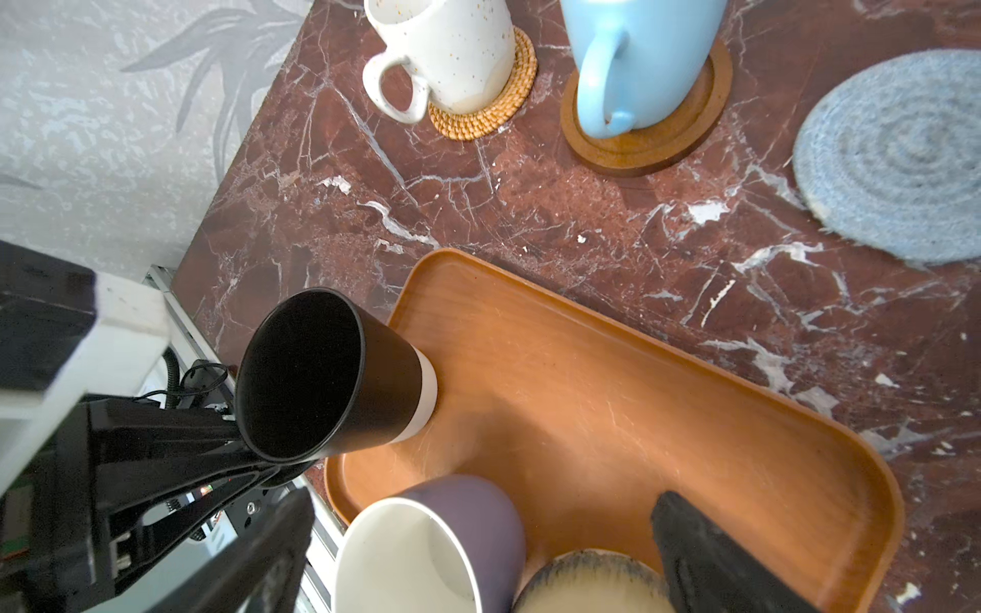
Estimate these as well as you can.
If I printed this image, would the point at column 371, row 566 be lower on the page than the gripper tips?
yes

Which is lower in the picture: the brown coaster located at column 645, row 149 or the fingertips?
the fingertips

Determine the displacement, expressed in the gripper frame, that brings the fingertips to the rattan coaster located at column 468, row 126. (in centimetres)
0.4 to the left, 8.4 up, 28.3 forward

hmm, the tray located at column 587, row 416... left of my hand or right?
right

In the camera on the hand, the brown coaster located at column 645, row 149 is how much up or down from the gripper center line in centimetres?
7.2 up

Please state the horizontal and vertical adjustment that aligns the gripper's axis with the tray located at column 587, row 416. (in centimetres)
7.4 to the right, 7.3 down

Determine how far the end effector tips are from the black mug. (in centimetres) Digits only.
9.9

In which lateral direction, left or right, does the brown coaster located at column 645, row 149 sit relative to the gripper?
right

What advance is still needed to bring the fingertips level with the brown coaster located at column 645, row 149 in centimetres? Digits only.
19.3

